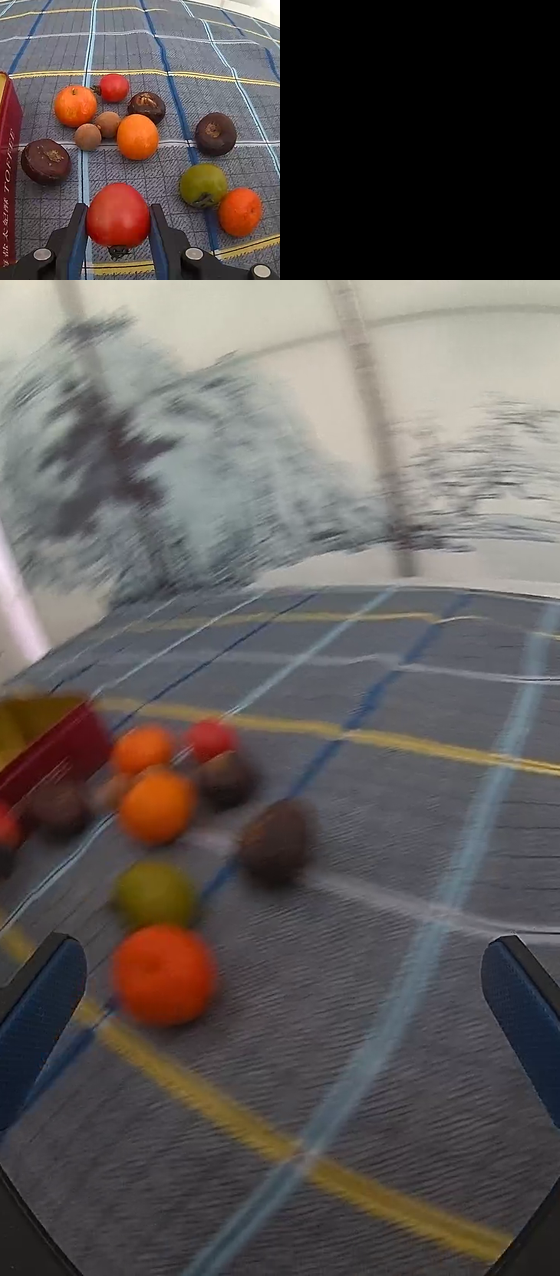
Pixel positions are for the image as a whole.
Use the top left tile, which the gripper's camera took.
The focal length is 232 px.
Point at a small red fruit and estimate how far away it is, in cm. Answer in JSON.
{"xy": [113, 87], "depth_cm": 22.8}
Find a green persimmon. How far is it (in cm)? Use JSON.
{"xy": [202, 185], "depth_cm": 16.2}
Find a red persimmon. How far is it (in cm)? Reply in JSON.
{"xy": [117, 214], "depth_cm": 9.9}
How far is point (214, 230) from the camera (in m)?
0.172
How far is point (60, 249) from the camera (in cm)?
8.3
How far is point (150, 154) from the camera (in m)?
0.194
